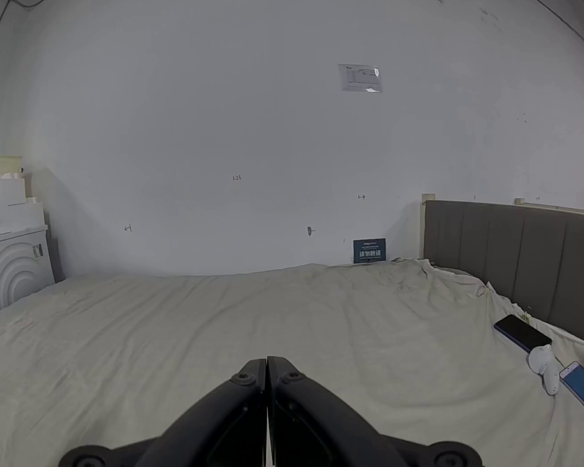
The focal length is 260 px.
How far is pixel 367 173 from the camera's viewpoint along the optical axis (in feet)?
4.036

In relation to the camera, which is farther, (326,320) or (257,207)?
(257,207)

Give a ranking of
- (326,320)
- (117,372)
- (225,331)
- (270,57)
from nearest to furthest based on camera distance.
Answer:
1. (117,372)
2. (225,331)
3. (326,320)
4. (270,57)

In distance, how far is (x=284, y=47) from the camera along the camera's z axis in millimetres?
1124

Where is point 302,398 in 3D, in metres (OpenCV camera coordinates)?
(0.004, 0.051, 0.068)

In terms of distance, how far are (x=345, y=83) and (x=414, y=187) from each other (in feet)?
2.109

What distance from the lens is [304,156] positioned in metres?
1.209

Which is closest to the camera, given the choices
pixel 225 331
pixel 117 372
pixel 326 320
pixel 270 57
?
pixel 117 372

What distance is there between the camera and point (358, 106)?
46.63 inches

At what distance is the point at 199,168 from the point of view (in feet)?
3.918

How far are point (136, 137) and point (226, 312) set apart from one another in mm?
1084

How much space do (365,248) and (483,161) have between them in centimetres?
94.9

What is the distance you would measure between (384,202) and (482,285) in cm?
66.9

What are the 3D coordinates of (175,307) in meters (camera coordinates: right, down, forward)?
(-0.392, 0.249, 0.774)

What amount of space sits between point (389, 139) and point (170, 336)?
1.284 metres

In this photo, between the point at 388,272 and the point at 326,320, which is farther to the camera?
the point at 388,272

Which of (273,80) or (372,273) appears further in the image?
(273,80)

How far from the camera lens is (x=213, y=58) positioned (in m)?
1.115

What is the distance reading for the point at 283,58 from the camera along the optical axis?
113.4cm

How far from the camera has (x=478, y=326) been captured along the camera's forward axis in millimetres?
514

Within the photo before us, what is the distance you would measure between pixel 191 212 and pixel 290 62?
0.939 meters

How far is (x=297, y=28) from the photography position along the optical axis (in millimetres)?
1108

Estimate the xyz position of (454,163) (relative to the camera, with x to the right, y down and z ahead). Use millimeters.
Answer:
(918, -401, 1235)
